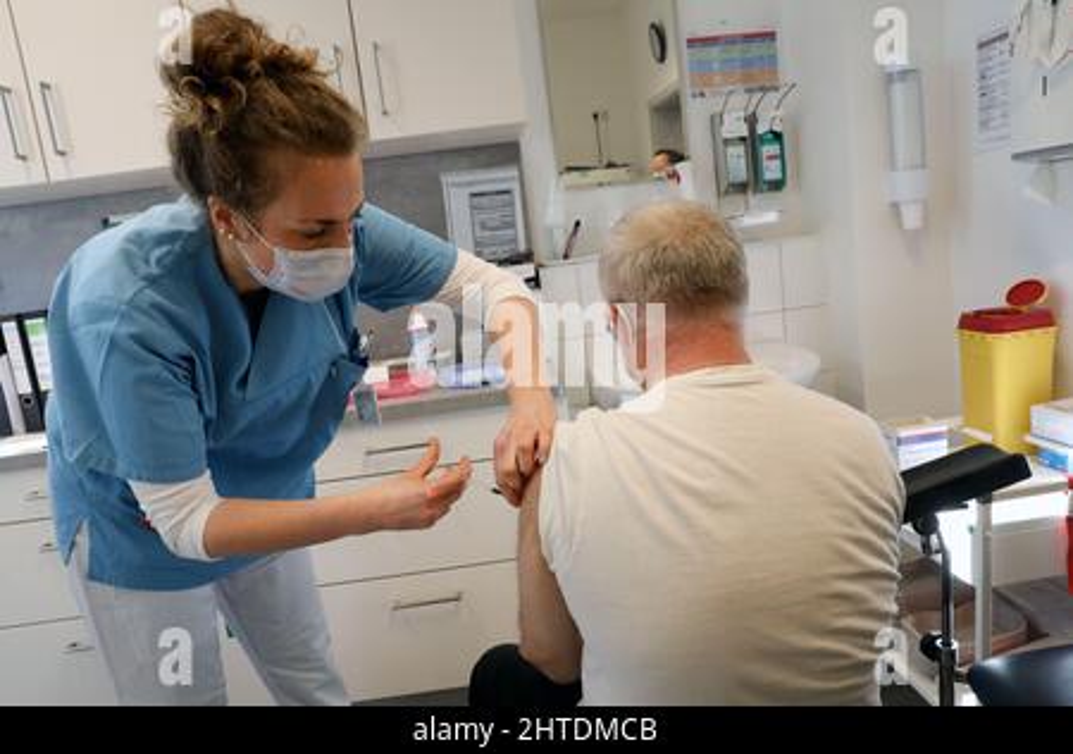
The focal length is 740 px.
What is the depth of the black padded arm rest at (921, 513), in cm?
89.8
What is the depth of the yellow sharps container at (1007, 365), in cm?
159.3
